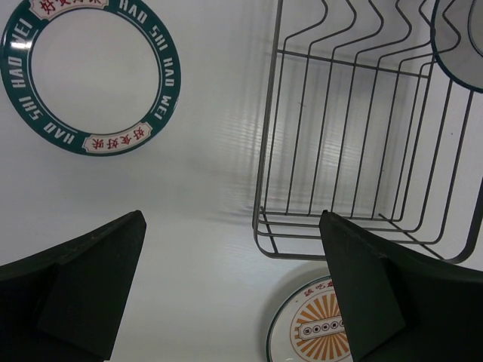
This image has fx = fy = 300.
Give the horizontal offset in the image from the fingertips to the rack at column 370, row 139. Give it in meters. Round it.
Just about 0.18 meters right.

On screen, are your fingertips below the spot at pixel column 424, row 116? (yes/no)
Yes.

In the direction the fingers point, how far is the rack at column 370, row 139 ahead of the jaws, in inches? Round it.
Roughly 8 inches.

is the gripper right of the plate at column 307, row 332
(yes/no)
no

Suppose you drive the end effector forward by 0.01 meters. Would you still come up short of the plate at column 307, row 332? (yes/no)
yes

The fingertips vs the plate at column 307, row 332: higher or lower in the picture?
In the picture, the fingertips appear higher than the plate at column 307, row 332.

